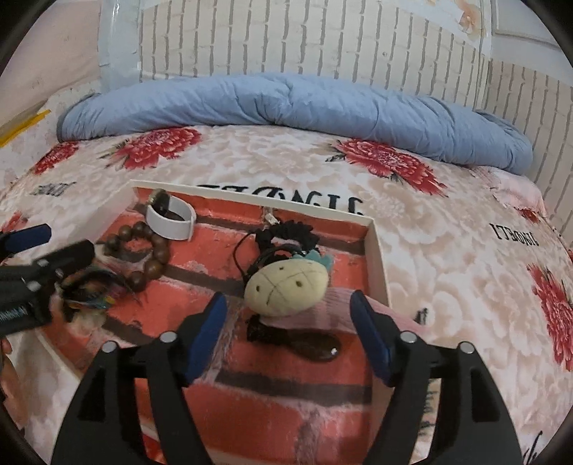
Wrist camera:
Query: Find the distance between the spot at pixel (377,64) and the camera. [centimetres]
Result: 71.0
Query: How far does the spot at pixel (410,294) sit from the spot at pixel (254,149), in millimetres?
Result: 381
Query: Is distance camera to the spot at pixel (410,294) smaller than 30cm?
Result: yep
